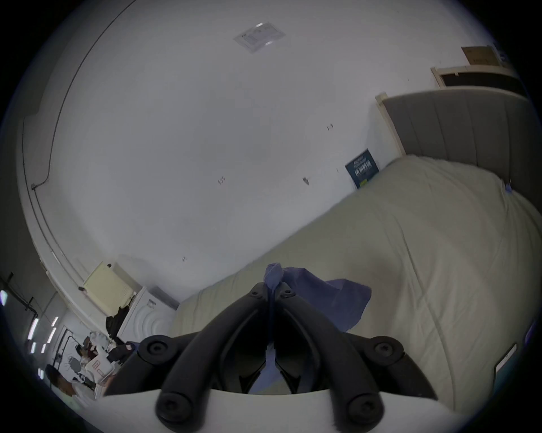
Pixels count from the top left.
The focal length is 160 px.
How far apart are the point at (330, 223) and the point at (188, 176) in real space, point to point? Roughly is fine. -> My estimate is 77 centimeters.
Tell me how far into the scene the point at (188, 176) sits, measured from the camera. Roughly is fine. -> The depth is 79 centimeters.
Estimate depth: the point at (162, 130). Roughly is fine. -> The point at (162, 130) sits about 67 centimeters away.
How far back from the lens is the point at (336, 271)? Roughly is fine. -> About 49 centimeters from the camera.
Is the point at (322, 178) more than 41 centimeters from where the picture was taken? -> Yes.
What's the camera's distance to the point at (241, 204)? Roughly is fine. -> Roughly 86 centimeters from the viewpoint.
